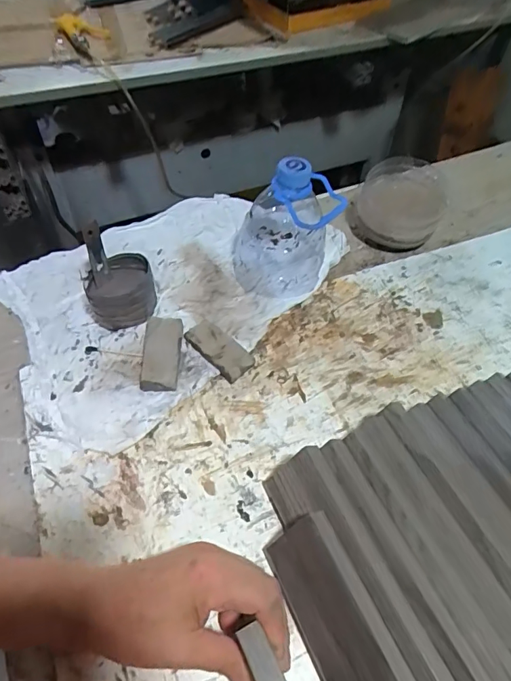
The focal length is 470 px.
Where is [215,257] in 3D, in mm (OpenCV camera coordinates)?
(-47, -96, 539)

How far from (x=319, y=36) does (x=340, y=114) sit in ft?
1.602

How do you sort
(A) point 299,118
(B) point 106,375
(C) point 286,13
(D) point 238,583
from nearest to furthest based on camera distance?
1. (D) point 238,583
2. (B) point 106,375
3. (C) point 286,13
4. (A) point 299,118

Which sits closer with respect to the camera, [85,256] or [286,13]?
[85,256]

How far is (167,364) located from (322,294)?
0.194m

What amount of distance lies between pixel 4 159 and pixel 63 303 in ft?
2.328

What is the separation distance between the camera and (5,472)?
1.248 feet

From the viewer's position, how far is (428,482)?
0.337 m

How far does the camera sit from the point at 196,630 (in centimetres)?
27.3

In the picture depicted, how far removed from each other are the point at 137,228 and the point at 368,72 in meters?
0.884

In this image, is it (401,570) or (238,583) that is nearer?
(238,583)

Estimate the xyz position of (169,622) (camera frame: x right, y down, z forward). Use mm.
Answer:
(-49, 162, 268)

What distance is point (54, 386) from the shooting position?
42.6 cm

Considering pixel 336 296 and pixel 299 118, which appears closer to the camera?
pixel 336 296

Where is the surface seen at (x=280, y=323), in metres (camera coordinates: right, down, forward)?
(0.026, -0.018, 0.483)

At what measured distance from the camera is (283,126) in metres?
1.481

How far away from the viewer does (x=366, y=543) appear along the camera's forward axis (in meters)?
0.311

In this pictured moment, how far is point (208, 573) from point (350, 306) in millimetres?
317

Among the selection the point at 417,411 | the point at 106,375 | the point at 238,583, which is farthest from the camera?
the point at 106,375

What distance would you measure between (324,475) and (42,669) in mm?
221

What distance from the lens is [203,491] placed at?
373 mm

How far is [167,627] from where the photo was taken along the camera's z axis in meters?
0.268

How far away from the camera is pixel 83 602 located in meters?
0.269
